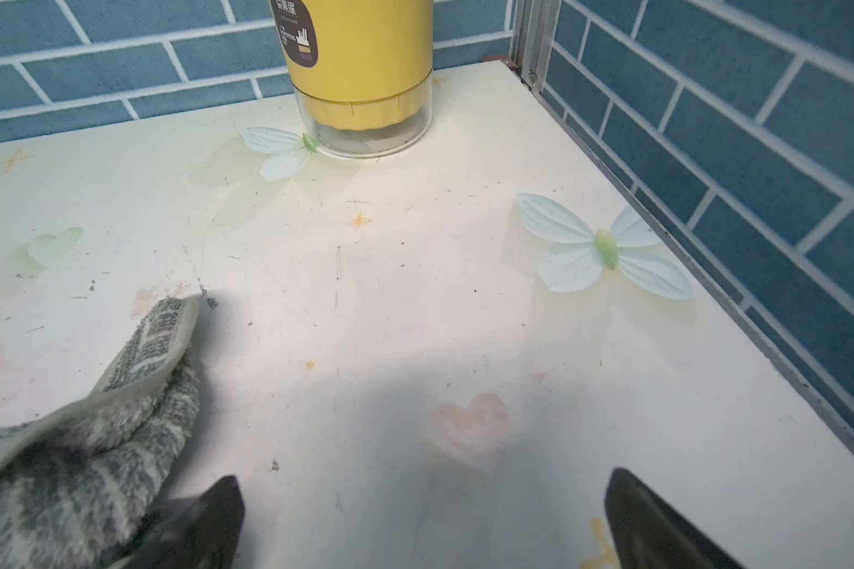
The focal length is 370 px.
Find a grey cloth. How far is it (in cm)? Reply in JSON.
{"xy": [46, 493], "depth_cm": 12.0}
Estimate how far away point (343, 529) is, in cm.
14.6
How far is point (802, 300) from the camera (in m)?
0.217
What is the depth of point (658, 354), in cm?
18.6
